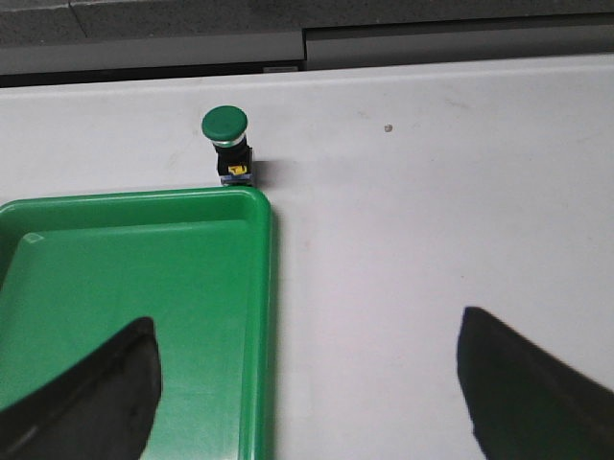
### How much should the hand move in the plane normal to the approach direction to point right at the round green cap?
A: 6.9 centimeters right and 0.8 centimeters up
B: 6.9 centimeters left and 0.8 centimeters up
B

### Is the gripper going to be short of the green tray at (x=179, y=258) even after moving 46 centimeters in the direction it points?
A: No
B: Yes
A

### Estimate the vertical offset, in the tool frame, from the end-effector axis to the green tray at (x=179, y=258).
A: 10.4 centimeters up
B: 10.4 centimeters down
B

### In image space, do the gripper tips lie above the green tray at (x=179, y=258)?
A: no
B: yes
A

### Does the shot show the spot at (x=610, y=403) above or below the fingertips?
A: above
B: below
B

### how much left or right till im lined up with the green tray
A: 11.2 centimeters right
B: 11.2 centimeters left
B

